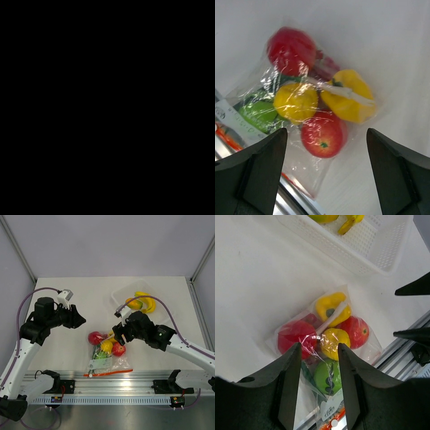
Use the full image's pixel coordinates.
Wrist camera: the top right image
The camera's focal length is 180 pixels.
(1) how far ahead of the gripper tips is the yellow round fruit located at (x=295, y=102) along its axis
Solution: 3.6 in along the approach axis.
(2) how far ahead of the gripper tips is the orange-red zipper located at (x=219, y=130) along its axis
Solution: 3.7 in along the approach axis.
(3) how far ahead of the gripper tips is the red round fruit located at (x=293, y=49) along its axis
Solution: 5.8 in along the approach axis.
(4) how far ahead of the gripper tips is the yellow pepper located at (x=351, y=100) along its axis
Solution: 3.5 in along the approach axis.
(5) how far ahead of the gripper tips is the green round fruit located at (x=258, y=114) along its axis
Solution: 3.4 in along the approach axis.
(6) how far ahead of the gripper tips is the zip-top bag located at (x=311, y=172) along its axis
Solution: 1.7 in along the approach axis.
